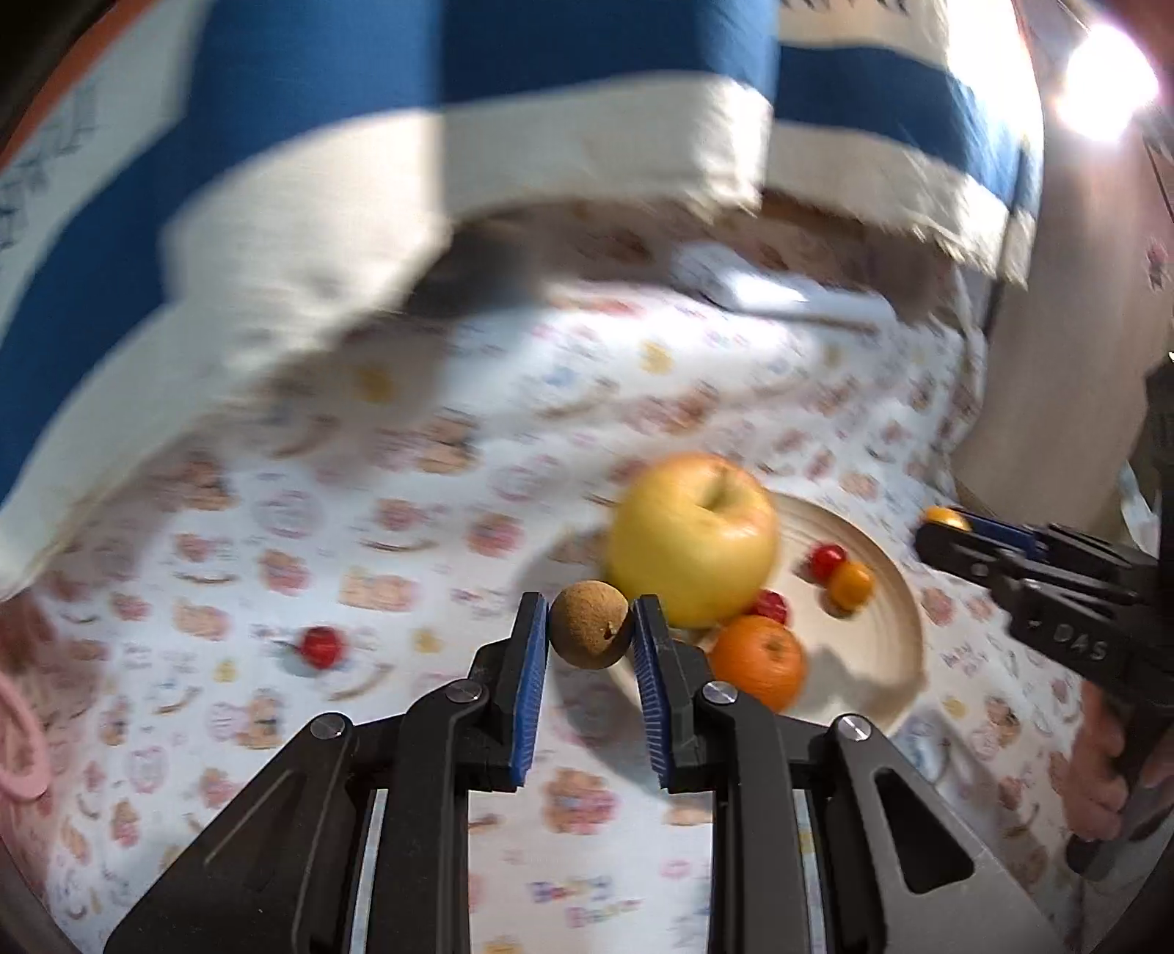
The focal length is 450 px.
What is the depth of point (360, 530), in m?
0.220
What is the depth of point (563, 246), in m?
0.274
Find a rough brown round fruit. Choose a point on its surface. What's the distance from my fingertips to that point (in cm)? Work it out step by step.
Where the fingertips would meet: at (583, 607), depth ≈ 13.1 cm
Rough brown round fruit: at (589, 624), depth ≈ 11.2 cm
Forward = object depth - fingertip depth = 11.2 - 13.1 = -1.9 cm
Right of the fingertips ≈ 0.2 cm
Down from the fingertips ≈ 0.0 cm
Total distance = sqrt(forward^2 + right^2 + down^2) = sqrt((-1.9)^2 + 0.2^2 + 0.0^2) = 1.9 cm
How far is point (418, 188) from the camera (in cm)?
10.0
